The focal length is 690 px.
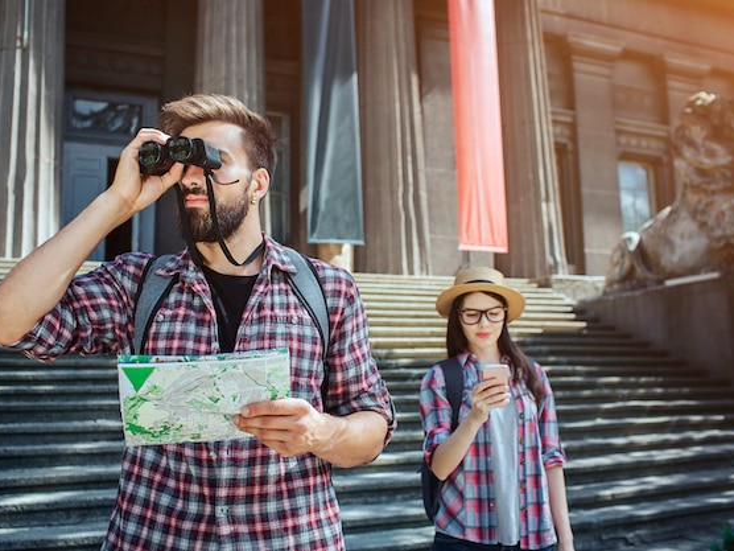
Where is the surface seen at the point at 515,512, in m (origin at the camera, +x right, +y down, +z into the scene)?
(0.60, 0.96, 2.82)

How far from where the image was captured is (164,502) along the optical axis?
1716 millimetres

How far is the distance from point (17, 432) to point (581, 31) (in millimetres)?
18850

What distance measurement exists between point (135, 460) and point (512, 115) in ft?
49.9

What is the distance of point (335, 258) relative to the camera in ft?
45.8

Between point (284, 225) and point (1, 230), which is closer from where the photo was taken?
point (1, 230)

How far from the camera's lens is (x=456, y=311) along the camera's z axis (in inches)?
131

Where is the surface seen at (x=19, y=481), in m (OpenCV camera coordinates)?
(-2.59, 1.53, 5.15)

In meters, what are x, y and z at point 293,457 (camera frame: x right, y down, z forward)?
(-0.19, 0.47, 1.78)

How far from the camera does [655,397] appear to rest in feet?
29.1

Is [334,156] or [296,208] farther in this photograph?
[296,208]

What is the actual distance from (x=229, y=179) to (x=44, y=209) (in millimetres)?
10945

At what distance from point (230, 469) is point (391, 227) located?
40.3ft

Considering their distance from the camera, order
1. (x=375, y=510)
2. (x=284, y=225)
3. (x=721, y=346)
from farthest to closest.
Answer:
(x=284, y=225)
(x=721, y=346)
(x=375, y=510)

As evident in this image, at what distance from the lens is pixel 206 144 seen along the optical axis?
1.81 meters

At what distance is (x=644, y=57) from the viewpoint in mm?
20939

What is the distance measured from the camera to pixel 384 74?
47.8 feet

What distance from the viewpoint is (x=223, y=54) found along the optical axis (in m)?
13.0

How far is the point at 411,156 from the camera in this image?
47.8 feet

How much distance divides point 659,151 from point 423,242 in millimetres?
10745

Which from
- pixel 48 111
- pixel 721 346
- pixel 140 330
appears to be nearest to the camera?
pixel 140 330

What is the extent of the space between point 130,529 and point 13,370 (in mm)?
6006

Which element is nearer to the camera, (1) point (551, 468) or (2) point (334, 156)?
(1) point (551, 468)
